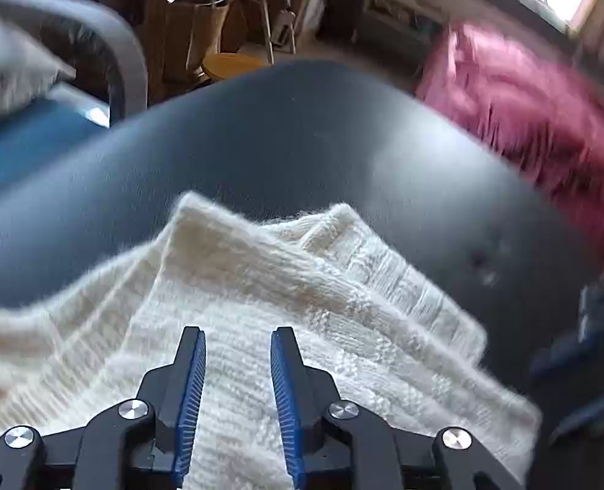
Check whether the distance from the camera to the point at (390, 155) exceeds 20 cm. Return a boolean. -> true
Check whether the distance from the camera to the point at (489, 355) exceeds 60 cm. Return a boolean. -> false
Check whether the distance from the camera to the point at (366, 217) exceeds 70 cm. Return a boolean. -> false
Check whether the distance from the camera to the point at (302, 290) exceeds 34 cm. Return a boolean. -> false
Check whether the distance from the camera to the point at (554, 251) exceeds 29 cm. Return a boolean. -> true
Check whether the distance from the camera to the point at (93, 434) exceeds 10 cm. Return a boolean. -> false
